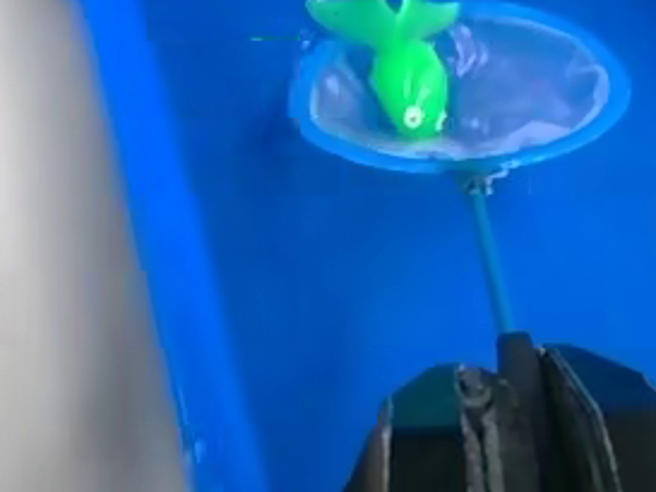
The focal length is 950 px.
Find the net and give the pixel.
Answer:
(460, 102)

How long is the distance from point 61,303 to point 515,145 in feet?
0.348

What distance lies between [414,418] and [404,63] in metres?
0.141

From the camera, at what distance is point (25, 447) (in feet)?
0.652

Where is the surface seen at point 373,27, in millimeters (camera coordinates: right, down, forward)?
(11, -48, 212)

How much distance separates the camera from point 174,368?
0.466 feet

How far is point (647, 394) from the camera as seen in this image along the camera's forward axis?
73 millimetres

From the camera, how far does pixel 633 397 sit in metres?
0.073

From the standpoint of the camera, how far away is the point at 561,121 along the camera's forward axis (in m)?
0.202

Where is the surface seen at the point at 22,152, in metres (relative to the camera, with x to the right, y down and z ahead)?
(-0.073, -0.022, 0.241)

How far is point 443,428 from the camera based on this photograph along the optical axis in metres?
0.072

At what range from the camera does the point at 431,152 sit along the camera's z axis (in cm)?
19.9

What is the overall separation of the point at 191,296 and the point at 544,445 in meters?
0.084

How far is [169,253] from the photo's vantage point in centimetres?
15.4

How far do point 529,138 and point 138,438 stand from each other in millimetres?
104

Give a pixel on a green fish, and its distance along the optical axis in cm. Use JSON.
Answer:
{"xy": [397, 46], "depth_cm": 20.8}
